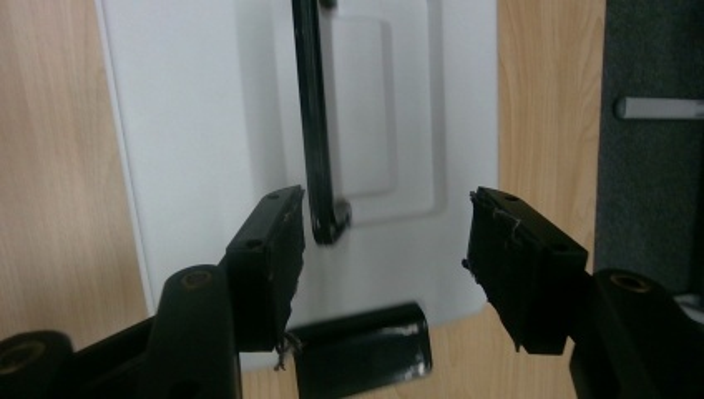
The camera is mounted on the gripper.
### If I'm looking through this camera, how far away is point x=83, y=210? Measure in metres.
0.261 metres

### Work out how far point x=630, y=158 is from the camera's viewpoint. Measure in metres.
1.218 metres

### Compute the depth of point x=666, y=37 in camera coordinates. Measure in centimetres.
118.3 centimetres

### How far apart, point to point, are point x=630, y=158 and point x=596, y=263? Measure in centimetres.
37.4 centimetres

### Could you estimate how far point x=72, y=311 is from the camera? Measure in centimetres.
26.8 centimetres

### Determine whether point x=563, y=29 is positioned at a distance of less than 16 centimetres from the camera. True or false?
false

